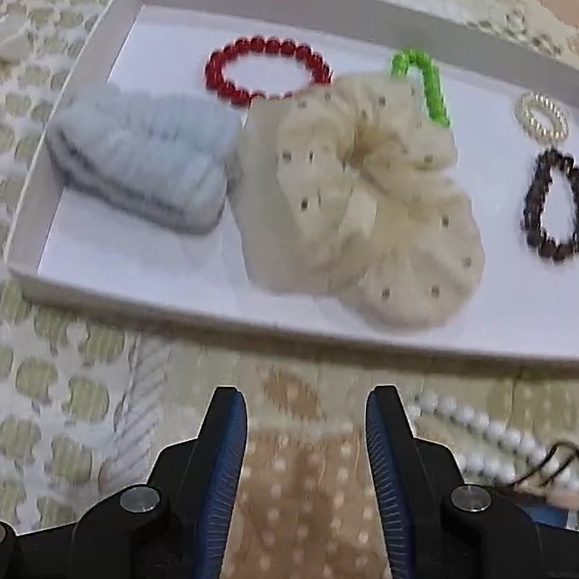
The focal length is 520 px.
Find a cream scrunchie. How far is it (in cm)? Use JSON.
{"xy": [347, 205], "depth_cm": 21.0}
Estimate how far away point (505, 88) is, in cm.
32.1
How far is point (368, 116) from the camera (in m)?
0.236
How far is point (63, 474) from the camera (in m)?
0.175
